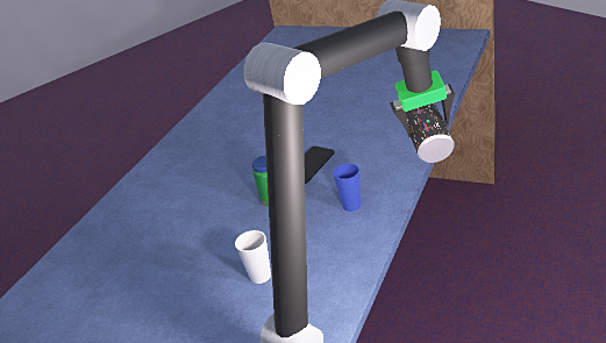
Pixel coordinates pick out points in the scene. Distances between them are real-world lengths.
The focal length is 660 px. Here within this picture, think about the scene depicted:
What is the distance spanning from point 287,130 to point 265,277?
1.918ft

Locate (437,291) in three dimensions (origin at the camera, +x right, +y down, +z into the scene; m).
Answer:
(0.469, 0.416, 2.293)

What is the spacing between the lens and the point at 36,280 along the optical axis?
162.6 cm

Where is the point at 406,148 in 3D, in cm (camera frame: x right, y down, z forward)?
(28.5, -6.4, 181.4)

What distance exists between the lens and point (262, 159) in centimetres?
166.3

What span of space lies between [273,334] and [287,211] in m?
0.26

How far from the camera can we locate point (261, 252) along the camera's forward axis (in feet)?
4.69

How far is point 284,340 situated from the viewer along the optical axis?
1.14 m

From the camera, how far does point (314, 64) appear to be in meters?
0.95

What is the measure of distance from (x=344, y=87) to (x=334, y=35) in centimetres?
115.1

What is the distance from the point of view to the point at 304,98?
0.95 m

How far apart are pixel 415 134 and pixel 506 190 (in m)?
1.51

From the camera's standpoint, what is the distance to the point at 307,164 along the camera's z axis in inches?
71.55

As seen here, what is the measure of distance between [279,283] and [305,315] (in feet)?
0.28

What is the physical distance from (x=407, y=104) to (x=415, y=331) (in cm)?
116.0

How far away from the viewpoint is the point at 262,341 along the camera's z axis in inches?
46.41

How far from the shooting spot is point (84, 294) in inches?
61.21

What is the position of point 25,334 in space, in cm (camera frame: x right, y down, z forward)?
(-60.9, 35.7, 148.3)
